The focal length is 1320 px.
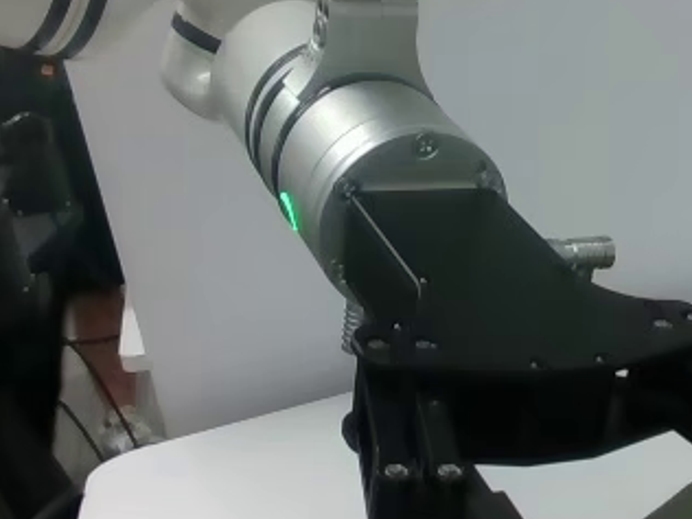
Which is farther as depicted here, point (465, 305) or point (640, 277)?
point (640, 277)

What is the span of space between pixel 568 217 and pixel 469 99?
0.322 feet

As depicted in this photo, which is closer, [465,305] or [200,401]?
[465,305]

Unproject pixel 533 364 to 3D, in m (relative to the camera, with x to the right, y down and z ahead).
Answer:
(0.041, 0.023, 0.287)

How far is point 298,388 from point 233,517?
176mm

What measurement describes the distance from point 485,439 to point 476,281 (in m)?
0.04

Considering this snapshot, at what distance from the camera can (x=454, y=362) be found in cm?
28.5

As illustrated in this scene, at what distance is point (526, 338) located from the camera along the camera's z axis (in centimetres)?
29.5

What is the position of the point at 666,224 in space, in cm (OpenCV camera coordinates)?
(20.2, -2.2, 82.2)

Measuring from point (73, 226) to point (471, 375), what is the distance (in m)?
1.68

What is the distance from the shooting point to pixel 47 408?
1.79 metres

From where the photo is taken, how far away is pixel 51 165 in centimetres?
190.7

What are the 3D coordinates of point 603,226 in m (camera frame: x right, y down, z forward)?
(0.161, -0.021, 0.820)

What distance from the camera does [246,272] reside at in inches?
32.22

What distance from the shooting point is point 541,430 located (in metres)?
0.29

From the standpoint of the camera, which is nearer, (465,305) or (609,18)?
(465,305)

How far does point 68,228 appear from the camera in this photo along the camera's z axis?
6.242 feet

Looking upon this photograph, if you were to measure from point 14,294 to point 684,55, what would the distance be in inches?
36.90

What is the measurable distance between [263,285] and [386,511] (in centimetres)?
56.1

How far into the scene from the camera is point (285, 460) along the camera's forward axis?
726mm

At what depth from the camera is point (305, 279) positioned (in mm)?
822
